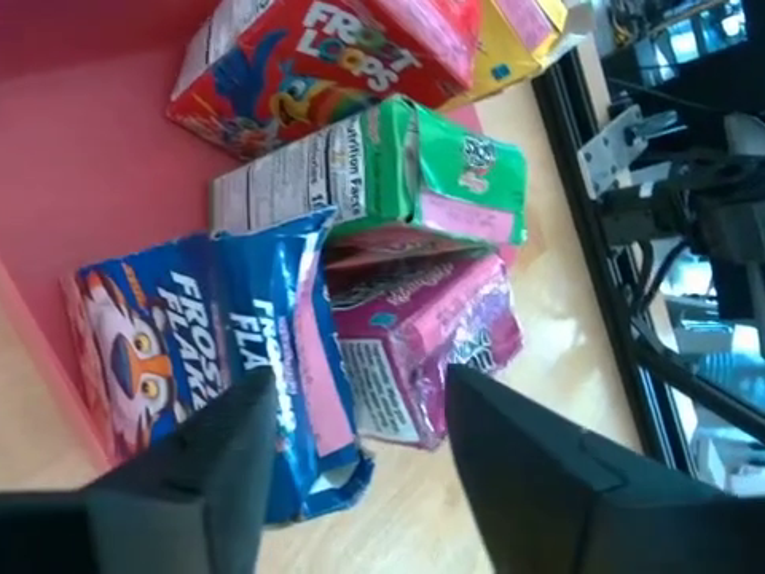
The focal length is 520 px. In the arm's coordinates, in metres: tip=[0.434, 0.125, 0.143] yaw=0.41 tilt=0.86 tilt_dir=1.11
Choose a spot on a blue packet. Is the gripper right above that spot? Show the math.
Blue packet: pixel (201, 375)
Spot straight below the gripper: (213, 380)
Error right in the picture ≈ -0.004 m
Error up in the picture ≈ 0.002 m
Picture right, in the arm's axes = (cos(yaw), sin(yaw)) = (cos(0.41), sin(0.41)) = (0.917, 0.399)
Picture up, in the arm's axes = (-sin(yaw), cos(yaw)) = (-0.399, 0.917)
Move = error right · picture right + error up · picture up = -0.004 · (0.917, 0.399) + 0.002 · (-0.399, 0.917) = (-0.004, 0.000) m
Goal = tip + move = (0.434, 0.125) + (-0.004, 0.000) = (0.430, 0.125) m
Length of the move = √((-0.004)² + 0.000²) = 0.004 m
Lined up (within 0.02 m)? 0.004 < 0.02, so yes
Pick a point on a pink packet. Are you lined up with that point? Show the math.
Pink packet: pixel (424, 342)
Spot straight below the gripper: (213, 380)
Error right in the picture ≈ 0.049 m
Error up in the picture ≈ 0.012 m
Picture right, in the arm's axes = (cos(yaw), sin(yaw)) = (cos(0.41), sin(0.41)) = (0.917, 0.399)
Picture up, in the arm's axes = (-sin(yaw), cos(yaw)) = (-0.399, 0.917)
Move = error right · picture right + error up · picture up = 0.049 · (0.917, 0.399) + 0.012 · (-0.399, 0.917) = (0.040, 0.031) m
Goal = tip + move = (0.434, 0.125) + (0.040, 0.031) = (0.474, 0.156) m
Length of the move = √(0.040² + 0.031²) = 0.051 m
Lined up (within 0.02 m)? 0.051 ≥ 0.02, so no
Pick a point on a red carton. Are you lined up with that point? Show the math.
Red carton: pixel (305, 66)
Spot straight below the gripper: (213, 380)
Error right in the picture ≈ 0.035 m
Error up in the picture ≈ 0.116 m
Picture right, in the arm's axes = (cos(yaw), sin(yaw)) = (cos(0.41), sin(0.41)) = (0.917, 0.399)
Picture up, in the arm's axes = (-sin(yaw), cos(yaw)) = (-0.399, 0.917)
Move = error right · picture right + error up · picture up = 0.035 · (0.917, 0.399) + 0.116 · (-0.399, 0.917) = (-0.014, 0.120) m
Goal = tip + move = (0.434, 0.125) + (-0.014, 0.120) = (0.420, 0.245) m
Length of the move = √((-0.014)² + 0.120²) = 0.121 m
Lined up (within 0.02 m)? 0.121 ≥ 0.02, so no
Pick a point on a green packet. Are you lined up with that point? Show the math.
Green packet: pixel (432, 166)
Spot straight below the gripper: (213, 380)
Error right in the picture ≈ 0.053 m
Error up in the picture ≈ 0.067 m
Picture right, in the arm's axes = (cos(yaw), sin(yaw)) = (cos(0.41), sin(0.41)) = (0.917, 0.399)
Picture up, in the arm's axes = (-sin(yaw), cos(yaw)) = (-0.399, 0.917)
Move = error right · picture right + error up · picture up = 0.053 · (0.917, 0.399) + 0.067 · (-0.399, 0.917) = (0.022, 0.083) m
Goal = tip + move = (0.434, 0.125) + (0.022, 0.083) = (0.456, 0.208) m
Length of the move = √(0.022² + 0.083²) = 0.086 m
Lined up (within 0.02 m)? 0.086 ≥ 0.02, so no
